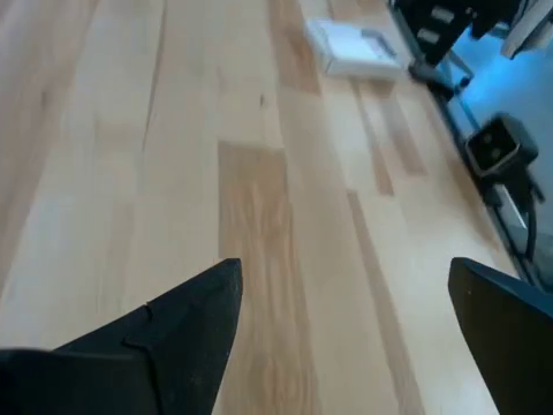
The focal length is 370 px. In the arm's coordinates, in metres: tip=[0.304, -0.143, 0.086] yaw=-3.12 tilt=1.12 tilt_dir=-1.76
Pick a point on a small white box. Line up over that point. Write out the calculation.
Small white box: pixel (353, 51)
Going straight down, the gripper lands at: (264, 374)
Error right in the picture ~ 0.046 m
Error up in the picture ~ 0.285 m
Picture right, in the arm's axes = (cos(yaw), sin(yaw)) = (cos(-3.12), sin(-3.12)) = (-1.000, -0.022)
Picture up, in the arm's axes = (-sin(yaw), cos(yaw)) = (0.022, -1.000)
Move = error right * picture right + error up * picture up = 0.046 * (-1.000, -0.022) + 0.285 * (0.022, -1.000) = (-0.040, -0.286) m
Target = tip + move = (0.304, -0.143) + (-0.040, -0.286) = (0.264, -0.429) m
Length of the move = sqrt((-0.040)**2 + (-0.286)**2) = 0.289 m
Lined up to begin with (within 0.02 m)? 0.289 >= 0.02, so no
